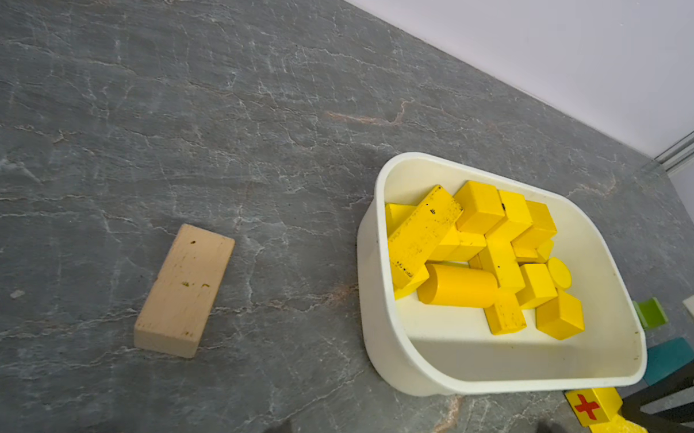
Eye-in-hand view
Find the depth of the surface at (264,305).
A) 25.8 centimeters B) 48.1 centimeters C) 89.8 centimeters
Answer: A)
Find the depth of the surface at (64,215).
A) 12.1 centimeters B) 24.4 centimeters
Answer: B)
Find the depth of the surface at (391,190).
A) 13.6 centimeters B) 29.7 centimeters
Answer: B)
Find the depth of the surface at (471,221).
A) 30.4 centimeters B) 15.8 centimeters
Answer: A)
